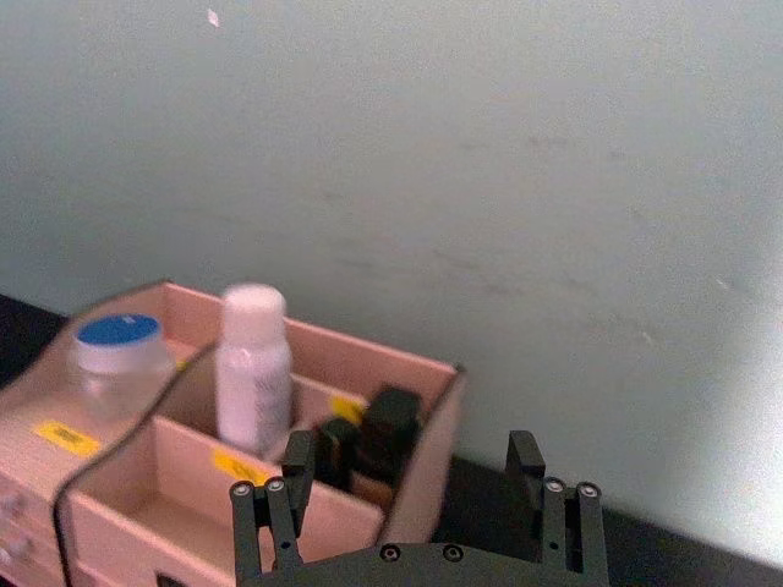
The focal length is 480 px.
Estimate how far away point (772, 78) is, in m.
0.296
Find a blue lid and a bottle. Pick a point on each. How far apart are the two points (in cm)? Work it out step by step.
Blue lid: pixel (124, 329), depth ≈ 32.9 cm
Bottle: pixel (253, 354), depth ≈ 27.2 cm
Offset across the image ≈ 10.6 cm
Depth offset = 32.9 - 27.2 = 5.7 cm
Distance = √(offset across the image² + depth offset²) = √(10.6² + 5.7²) = 12.0 cm
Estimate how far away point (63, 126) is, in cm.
54.2
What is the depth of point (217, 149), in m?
0.471
